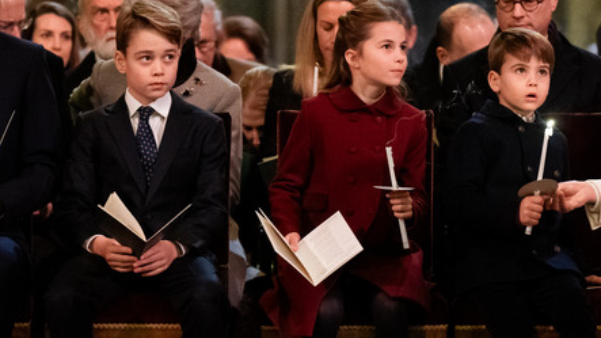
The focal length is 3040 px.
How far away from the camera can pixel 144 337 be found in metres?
9.06

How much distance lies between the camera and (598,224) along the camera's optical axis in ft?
29.2

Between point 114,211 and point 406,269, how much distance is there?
2.94ft

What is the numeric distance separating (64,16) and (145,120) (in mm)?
3225

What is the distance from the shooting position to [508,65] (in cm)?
907

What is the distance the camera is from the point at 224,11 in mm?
17457

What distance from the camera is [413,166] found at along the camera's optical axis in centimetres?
927

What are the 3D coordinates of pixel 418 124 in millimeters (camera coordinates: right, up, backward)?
(361, 137, -9306)

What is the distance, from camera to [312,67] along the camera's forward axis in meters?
10.8

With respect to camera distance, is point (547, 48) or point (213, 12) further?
point (213, 12)

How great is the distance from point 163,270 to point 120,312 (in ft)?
0.71

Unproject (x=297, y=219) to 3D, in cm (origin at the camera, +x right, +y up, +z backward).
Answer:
(-1, -15, -913)

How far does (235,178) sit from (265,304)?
45.9 inches

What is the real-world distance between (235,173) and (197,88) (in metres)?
0.40

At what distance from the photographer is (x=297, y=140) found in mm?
9237

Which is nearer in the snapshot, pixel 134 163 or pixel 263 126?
pixel 134 163

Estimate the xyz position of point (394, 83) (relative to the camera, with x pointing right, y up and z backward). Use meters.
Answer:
(0.28, 0.26, -9.22)

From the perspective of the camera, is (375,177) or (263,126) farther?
(263,126)

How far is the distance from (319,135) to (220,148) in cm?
35

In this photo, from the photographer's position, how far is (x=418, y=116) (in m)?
9.34

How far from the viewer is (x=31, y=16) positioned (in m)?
13.0
